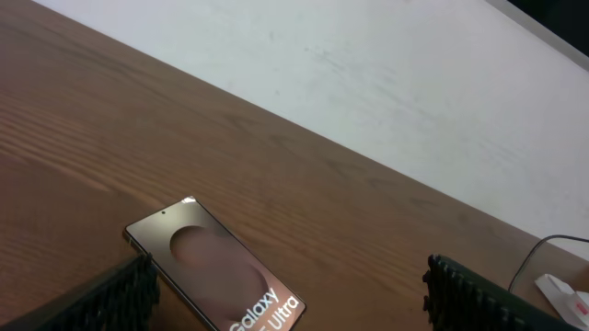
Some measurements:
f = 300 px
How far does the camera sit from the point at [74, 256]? About 22 centimetres
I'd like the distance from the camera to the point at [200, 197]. About 33 centimetres
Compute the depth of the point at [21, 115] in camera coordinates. About 30 centimetres
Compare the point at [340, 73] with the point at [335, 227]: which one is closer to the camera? The point at [335, 227]
